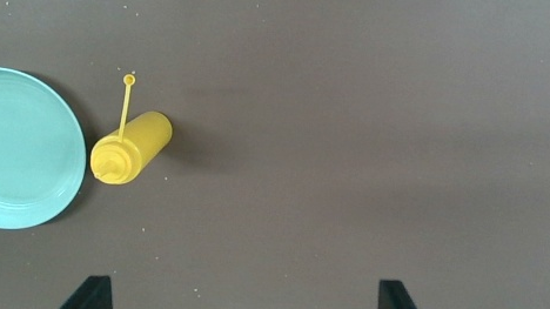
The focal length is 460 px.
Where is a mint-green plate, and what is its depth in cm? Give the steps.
Position in the image: (0, 145)
Edge pixels: (1, 68), (1, 227)
Size in pixels = 227 − 68 = 159 px
Actual size ≈ 19.7 cm
Distance from the camera = focal length × actual size ÷ size in pixels = 460 × 19.7 ÷ 159 = 57.0 cm
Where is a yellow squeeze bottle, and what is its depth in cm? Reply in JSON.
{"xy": [123, 152], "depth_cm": 41.6}
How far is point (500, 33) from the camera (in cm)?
54.4
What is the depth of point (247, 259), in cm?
59.5
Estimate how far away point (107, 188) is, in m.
0.575
